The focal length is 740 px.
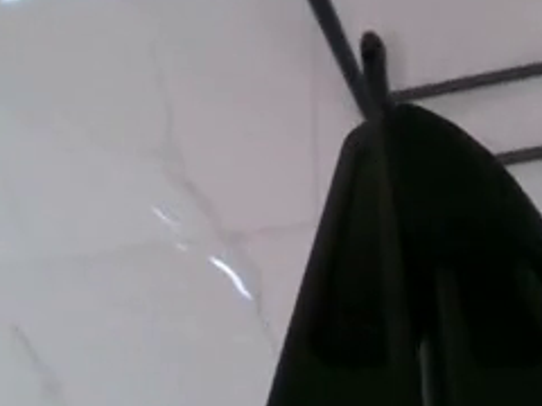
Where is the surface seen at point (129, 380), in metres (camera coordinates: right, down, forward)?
(-0.201, 0.257, 1.105)

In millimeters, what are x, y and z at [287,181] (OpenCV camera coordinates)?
(29, -34, 1148)

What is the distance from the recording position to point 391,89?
1.14 metres

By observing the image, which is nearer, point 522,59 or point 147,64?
point 522,59

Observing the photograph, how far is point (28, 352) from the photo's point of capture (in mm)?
1177

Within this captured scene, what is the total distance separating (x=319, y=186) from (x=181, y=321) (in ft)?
0.94

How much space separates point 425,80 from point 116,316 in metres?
0.60

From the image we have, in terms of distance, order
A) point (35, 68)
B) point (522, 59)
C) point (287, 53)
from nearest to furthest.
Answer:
point (522, 59), point (287, 53), point (35, 68)

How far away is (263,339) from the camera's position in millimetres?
1063

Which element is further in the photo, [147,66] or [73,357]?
[147,66]

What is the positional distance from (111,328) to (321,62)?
537 millimetres

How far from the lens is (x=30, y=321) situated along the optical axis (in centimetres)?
119.7

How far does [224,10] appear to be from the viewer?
1312mm

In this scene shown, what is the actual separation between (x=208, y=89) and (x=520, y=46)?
1.708 feet

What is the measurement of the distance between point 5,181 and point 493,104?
84.0cm

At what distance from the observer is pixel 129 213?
121.6 cm

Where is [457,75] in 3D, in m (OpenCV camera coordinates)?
(0.294, -0.200, 1.124)

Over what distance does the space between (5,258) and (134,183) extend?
0.807 feet

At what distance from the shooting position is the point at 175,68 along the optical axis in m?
1.30

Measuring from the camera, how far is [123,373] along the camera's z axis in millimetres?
1113

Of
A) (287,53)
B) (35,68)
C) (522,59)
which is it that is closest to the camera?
(522,59)

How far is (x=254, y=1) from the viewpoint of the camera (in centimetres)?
130.3

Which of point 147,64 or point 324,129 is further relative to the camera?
point 147,64
